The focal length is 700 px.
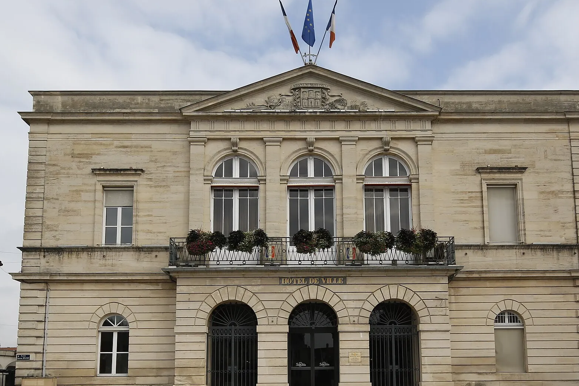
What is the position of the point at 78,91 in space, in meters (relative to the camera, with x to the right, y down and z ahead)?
(-7.45, -3.58, 25.10)

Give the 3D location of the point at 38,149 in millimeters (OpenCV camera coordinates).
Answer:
(-8724, -1514, 24738)

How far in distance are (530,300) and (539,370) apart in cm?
235

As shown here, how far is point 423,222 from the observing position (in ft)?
76.2

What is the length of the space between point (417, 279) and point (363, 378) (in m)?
3.53

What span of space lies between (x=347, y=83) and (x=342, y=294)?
24.3 ft

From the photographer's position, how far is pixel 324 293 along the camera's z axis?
22109 millimetres

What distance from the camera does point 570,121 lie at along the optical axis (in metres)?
24.7

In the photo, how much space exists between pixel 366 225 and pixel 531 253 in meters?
5.70

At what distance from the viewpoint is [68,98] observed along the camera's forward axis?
25225 millimetres

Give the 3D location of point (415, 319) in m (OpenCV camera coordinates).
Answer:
(4.07, 4.08, 22.49)

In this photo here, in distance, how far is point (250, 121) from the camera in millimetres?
24320

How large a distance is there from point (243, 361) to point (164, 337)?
2.78 meters

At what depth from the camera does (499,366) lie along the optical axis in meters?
23.2

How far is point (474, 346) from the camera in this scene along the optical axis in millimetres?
22995

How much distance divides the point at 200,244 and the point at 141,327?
3756 mm

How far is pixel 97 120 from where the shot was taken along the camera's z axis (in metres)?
24.9

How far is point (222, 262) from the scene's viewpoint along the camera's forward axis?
2266 centimetres
